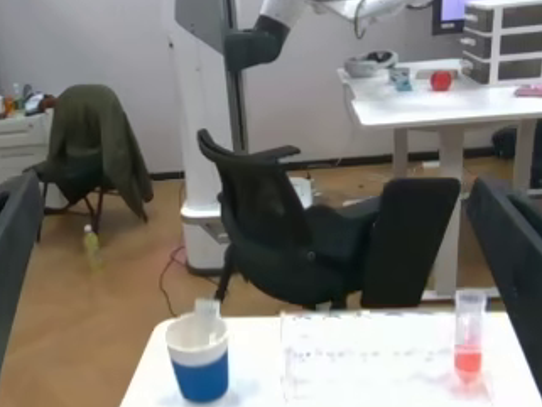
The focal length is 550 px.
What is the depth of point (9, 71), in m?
3.607
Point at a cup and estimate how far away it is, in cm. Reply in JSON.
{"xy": [196, 335], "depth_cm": 65.9}
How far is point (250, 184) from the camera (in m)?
1.441
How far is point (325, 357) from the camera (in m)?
0.684
